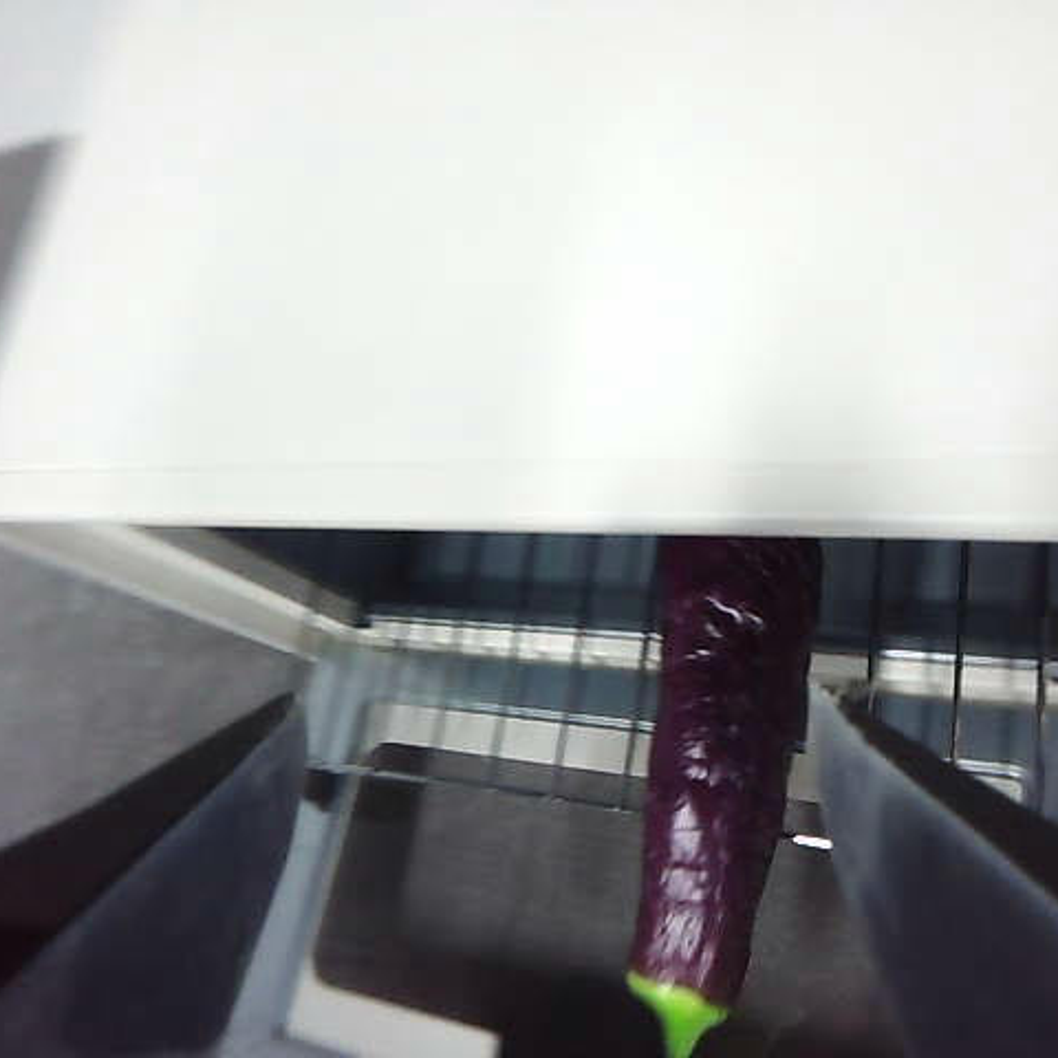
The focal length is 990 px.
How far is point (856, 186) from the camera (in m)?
0.184
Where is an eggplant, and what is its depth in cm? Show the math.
Position in the image: (728, 730)
Endpoints: (647, 791), (786, 802)
Apparent size = √((786 − 647)² + (802 − 791)²) = 139 px
Actual size ≈ 3.6 cm
Depth = focal length × actual size / apparent size = 990 × 3.6 / 139 = 25.6 cm
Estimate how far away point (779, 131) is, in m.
0.196
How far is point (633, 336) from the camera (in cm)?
19.5
